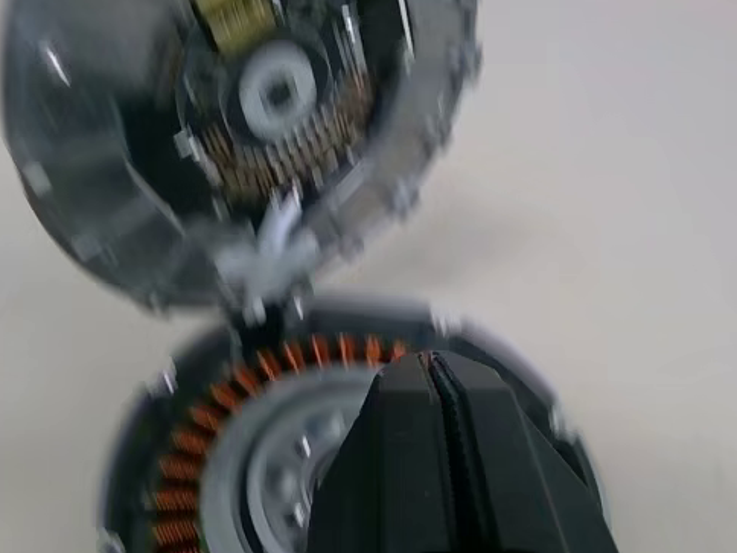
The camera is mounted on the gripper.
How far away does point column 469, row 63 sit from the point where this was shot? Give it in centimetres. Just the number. 13.1
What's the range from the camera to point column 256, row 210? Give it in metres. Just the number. 0.119
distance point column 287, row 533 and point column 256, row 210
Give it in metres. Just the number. 0.061
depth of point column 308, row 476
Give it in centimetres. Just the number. 11.2
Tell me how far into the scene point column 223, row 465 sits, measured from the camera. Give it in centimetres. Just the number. 11.2
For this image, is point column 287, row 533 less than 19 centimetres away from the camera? Yes.
